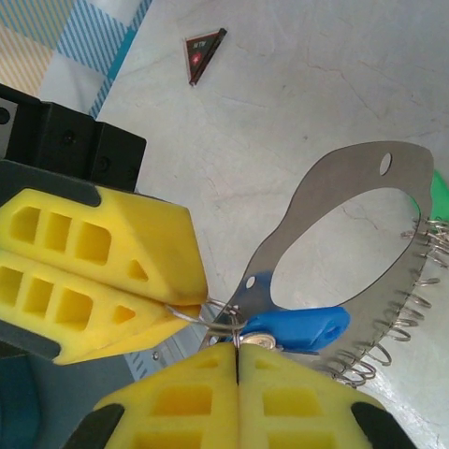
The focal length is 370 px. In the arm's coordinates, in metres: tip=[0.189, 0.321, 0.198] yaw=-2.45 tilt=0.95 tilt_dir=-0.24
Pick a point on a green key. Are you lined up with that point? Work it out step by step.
Green key: at (442, 198)
Spot straight below the gripper: (426, 336)
Gap right in the image ≈ 0.023 m
Gap up in the image ≈ 0.083 m
Image right, in the arm's axes = (cos(yaw), sin(yaw)) = (cos(-2.45), sin(-2.45)) = (-0.770, -0.638)
Image up, in the arm's axes = (-sin(yaw), cos(yaw)) = (0.638, -0.770)
Move = gap right × image right + gap up × image up = 0.023 × (-0.770, -0.638) + 0.083 × (0.638, -0.770) = (0.035, -0.079) m
Target = tip + move = (0.189, 0.321) + (0.035, -0.079) = (0.224, 0.242) m
Distance to move = √(0.035² + (-0.079)²) = 0.086 m
Lined up (within 0.02 m)? 0.086 ≥ 0.02, so no
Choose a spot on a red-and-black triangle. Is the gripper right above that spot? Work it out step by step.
Red-and-black triangle: at (202, 52)
Spot straight below the gripper: (426, 336)
Gap right in the image ≈ -0.191 m
Gap up in the image ≈ 0.310 m
Image right, in the arm's axes = (cos(yaw), sin(yaw)) = (cos(-2.45), sin(-2.45)) = (-0.770, -0.638)
Image up, in the arm's axes = (-sin(yaw), cos(yaw)) = (0.638, -0.770)
Move = gap right × image right + gap up × image up = -0.191 × (-0.770, -0.638) + 0.310 × (0.638, -0.770) = (0.345, -0.117) m
Target = tip + move = (0.189, 0.321) + (0.345, -0.117) = (0.534, 0.204) m
Distance to move = √(0.345² + (-0.117)²) = 0.364 m
Lined up (within 0.02 m)? 0.364 ≥ 0.02, so no
